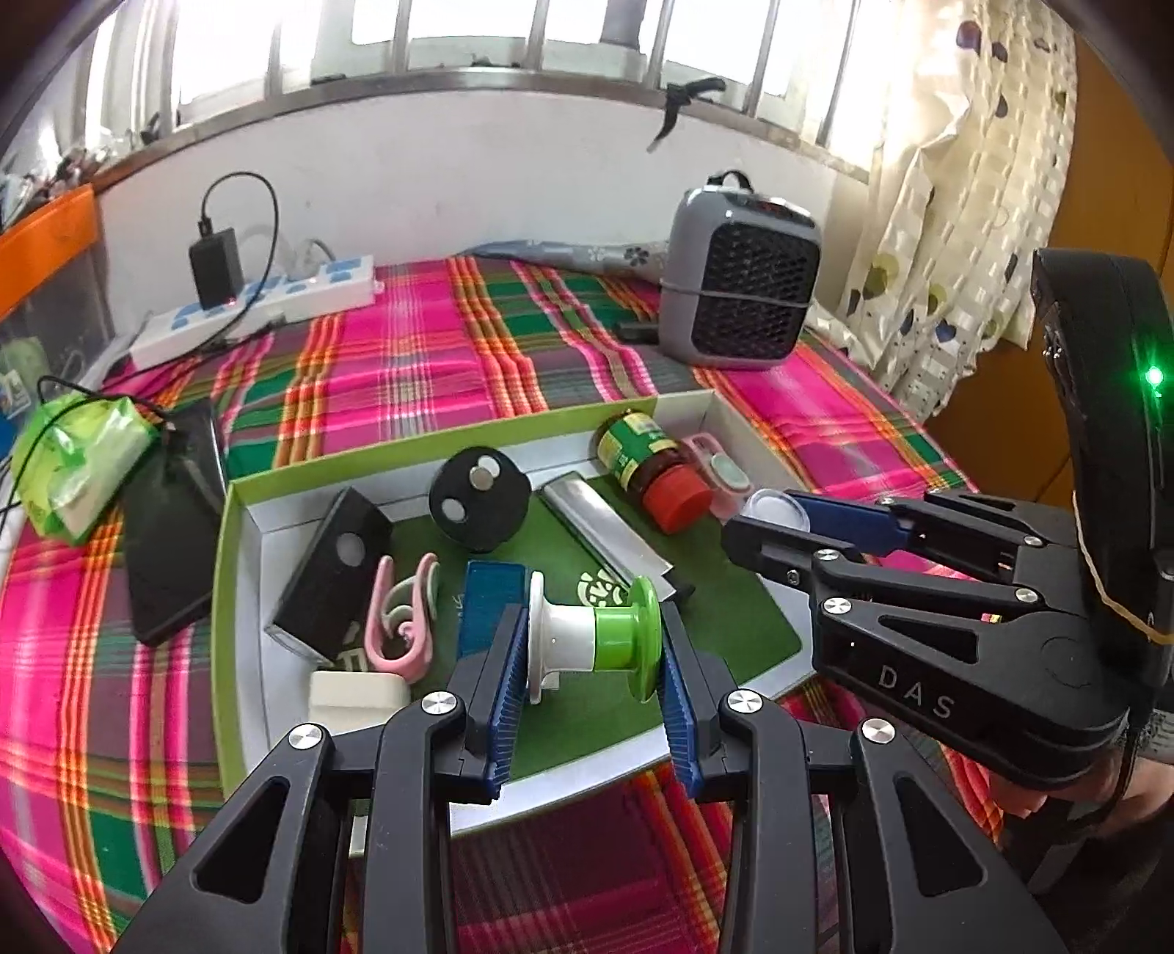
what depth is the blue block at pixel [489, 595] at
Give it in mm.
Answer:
around 151 millimeters
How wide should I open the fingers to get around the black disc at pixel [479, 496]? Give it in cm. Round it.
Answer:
around 4 centimeters
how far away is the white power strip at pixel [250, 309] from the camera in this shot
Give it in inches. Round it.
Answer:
around 11 inches
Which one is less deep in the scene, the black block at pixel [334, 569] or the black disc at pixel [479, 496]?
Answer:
the black block
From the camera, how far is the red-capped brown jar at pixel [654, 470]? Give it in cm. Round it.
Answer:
around 19 centimeters
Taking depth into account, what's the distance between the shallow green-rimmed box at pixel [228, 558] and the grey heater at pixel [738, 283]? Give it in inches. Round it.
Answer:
around 12 inches
